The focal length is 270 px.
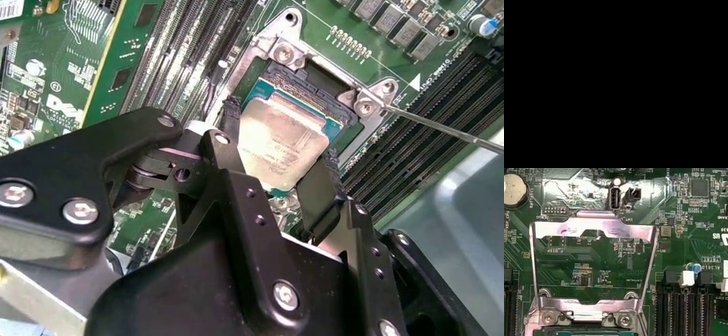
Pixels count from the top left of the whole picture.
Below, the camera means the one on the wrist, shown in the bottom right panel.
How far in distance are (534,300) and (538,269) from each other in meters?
0.019

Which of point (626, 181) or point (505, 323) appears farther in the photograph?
point (626, 181)

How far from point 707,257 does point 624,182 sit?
2.85 inches

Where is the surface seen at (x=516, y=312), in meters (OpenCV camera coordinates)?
(-0.061, 0.038, 0.161)

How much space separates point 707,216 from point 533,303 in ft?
0.413

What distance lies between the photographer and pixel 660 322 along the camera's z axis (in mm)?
173

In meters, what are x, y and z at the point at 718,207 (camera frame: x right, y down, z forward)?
(0.067, -0.029, 0.189)

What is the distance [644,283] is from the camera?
173 millimetres

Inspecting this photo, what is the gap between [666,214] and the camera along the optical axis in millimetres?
183

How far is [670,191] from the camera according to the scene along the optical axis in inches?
7.28

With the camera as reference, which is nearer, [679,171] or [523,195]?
[523,195]

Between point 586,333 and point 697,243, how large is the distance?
0.091 meters

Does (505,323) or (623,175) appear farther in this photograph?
(623,175)

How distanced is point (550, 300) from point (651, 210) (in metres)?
0.086

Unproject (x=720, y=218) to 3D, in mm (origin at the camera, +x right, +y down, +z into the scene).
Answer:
(68, -22, 189)

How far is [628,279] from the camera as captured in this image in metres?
0.175

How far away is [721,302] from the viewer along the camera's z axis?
0.168 meters

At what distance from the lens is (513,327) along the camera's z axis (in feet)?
0.521

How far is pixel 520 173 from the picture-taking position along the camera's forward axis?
17.1 centimetres

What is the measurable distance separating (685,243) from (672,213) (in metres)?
0.021

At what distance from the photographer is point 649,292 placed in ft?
0.575
